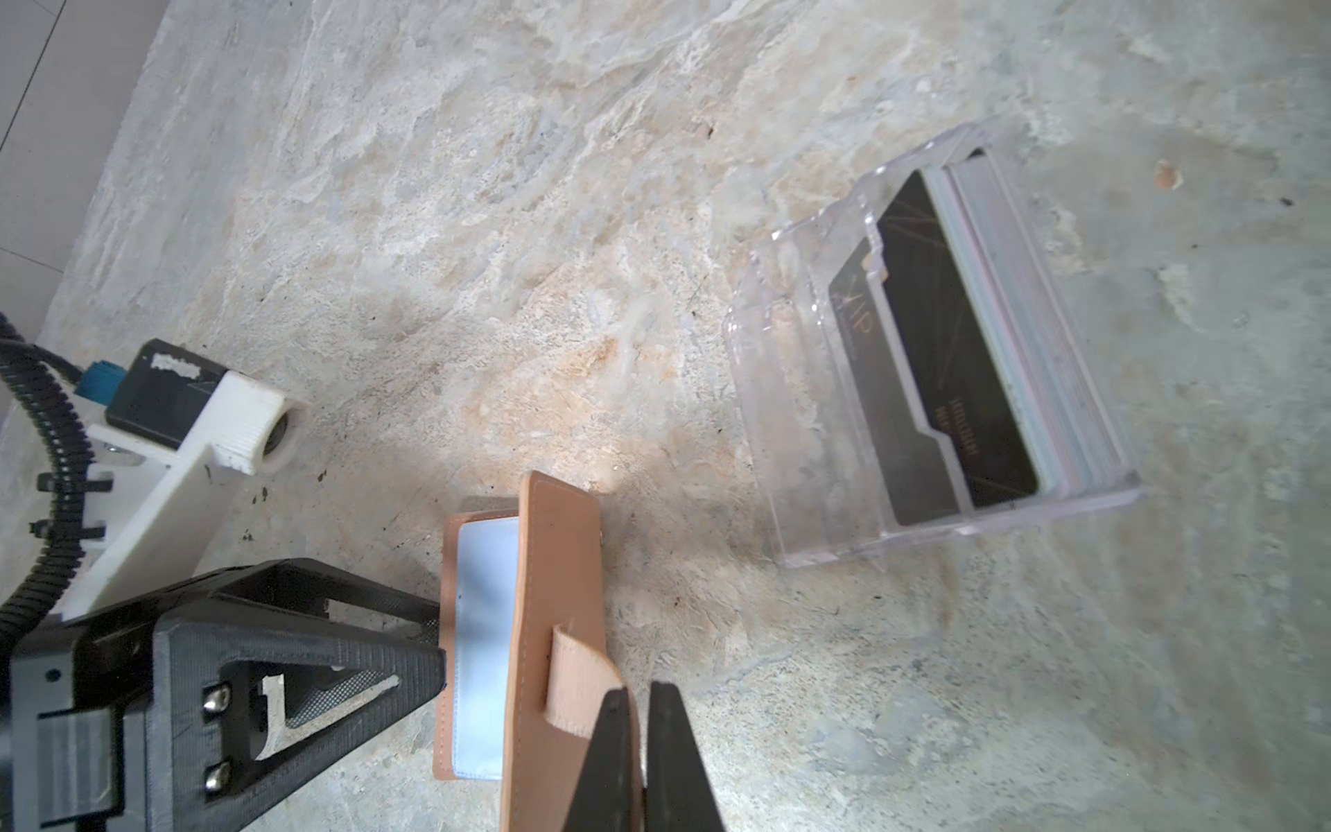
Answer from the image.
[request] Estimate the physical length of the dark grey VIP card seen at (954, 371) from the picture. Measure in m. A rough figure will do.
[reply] 0.08
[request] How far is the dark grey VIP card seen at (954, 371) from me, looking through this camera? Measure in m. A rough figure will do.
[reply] 0.13
